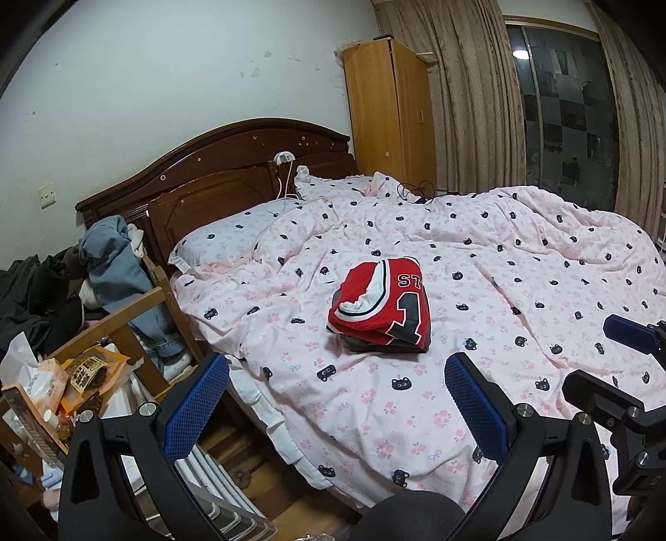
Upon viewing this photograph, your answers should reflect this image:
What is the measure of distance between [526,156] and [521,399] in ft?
6.995

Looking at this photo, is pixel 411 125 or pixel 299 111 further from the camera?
pixel 411 125

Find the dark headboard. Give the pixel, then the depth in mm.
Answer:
(217, 167), 1058 mm

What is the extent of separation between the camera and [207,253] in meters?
0.744

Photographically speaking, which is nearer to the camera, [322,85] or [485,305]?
[485,305]

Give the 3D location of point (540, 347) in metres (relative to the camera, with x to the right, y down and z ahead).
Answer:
(0.391, 0.125, 0.354)

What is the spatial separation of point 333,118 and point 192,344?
67.53 inches

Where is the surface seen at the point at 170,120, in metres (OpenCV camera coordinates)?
(-0.762, -0.753, 0.840)

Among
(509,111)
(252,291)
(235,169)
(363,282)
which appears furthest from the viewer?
(509,111)

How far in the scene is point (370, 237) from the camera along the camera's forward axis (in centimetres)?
91.8

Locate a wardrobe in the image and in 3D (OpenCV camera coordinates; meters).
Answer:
(391, 112), at (0.399, -1.153, 1.442)

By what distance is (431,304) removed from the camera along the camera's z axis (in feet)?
1.751

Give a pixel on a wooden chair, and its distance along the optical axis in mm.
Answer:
(137, 308), 379 mm

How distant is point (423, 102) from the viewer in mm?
1619

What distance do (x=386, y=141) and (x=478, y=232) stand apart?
1137 mm

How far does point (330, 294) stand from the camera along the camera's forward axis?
1.980 ft

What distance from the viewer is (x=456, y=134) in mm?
1726

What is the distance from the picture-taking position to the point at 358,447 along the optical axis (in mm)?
290

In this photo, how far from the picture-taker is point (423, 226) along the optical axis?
34.99 inches

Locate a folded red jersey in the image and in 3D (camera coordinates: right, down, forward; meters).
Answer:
[381,306], at (0.081, 0.042, 0.426)

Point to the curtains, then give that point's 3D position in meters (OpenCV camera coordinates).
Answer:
(470, 96), at (1.122, -1.513, 1.452)
